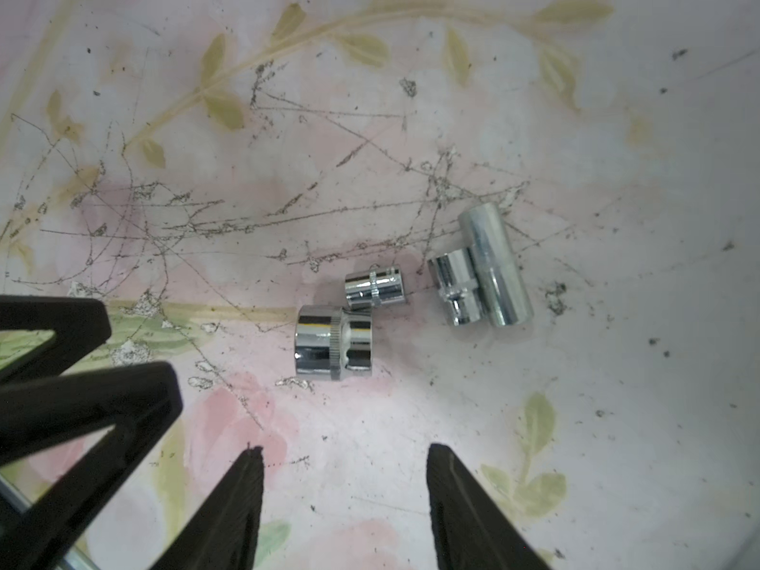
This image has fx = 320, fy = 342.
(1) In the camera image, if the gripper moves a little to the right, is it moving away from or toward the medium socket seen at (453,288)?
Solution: Toward
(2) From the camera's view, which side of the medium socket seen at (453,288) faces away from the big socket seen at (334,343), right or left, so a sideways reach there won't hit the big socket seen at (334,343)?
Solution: Right
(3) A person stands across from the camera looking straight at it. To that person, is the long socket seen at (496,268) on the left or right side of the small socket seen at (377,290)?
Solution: Left
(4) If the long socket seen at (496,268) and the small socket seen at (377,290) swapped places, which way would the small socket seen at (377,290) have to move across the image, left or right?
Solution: Right
